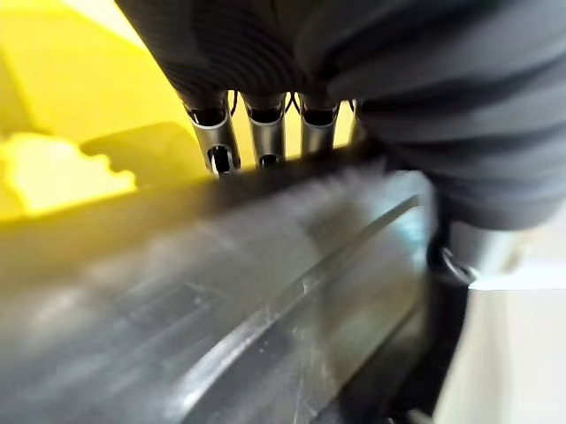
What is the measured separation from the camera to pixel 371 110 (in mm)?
73

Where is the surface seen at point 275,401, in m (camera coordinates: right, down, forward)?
(-0.004, 0.056, 0.089)

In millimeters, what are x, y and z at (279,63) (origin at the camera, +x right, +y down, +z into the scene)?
(-3, -47, 79)

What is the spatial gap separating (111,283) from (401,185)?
0.12 metres

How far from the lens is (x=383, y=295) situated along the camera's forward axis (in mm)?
122

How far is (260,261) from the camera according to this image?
0.309 ft

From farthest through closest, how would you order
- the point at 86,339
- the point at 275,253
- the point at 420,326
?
the point at 420,326 > the point at 275,253 > the point at 86,339

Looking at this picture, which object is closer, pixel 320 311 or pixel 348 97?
pixel 348 97

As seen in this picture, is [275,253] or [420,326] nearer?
[275,253]

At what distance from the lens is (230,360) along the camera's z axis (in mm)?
81

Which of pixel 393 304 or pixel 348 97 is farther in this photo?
pixel 393 304

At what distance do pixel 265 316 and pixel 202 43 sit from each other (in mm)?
82

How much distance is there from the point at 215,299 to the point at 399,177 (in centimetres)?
9.3

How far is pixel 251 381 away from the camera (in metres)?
0.09

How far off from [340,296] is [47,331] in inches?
3.52

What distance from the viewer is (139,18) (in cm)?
7.1

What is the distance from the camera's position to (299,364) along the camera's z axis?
0.10 metres

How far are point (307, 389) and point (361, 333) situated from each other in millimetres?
32

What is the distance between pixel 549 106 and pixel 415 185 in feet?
0.24

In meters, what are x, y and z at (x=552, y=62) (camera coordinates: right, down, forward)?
(0.050, -0.031, 0.051)

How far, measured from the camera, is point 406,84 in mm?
59

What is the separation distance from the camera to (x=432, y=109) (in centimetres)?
6.3

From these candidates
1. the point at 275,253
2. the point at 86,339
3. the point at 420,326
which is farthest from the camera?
the point at 420,326
